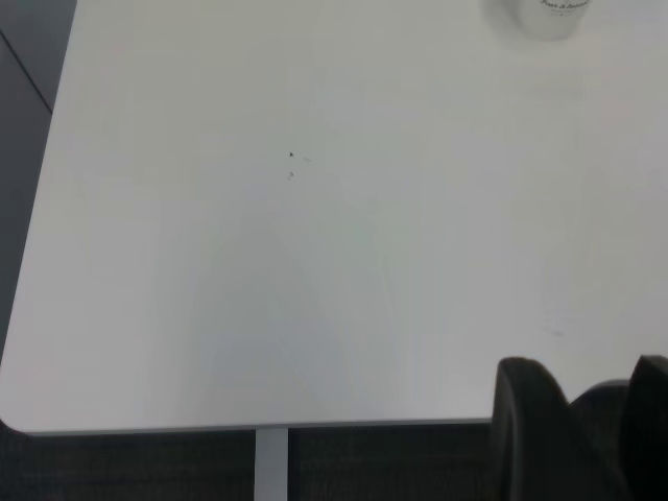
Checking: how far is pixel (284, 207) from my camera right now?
21.2 inches
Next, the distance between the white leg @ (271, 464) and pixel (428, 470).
11.6 inches
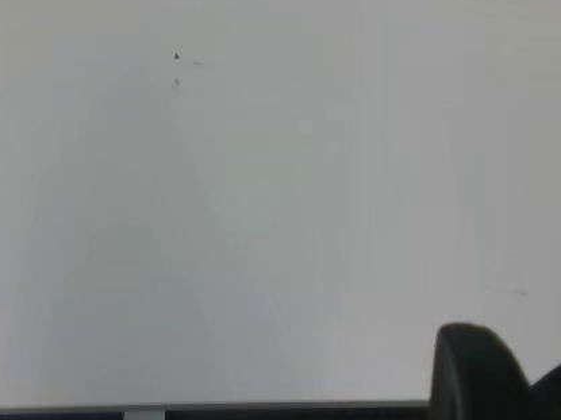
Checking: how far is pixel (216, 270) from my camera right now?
19.4 inches
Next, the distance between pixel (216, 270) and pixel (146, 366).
2.7 inches
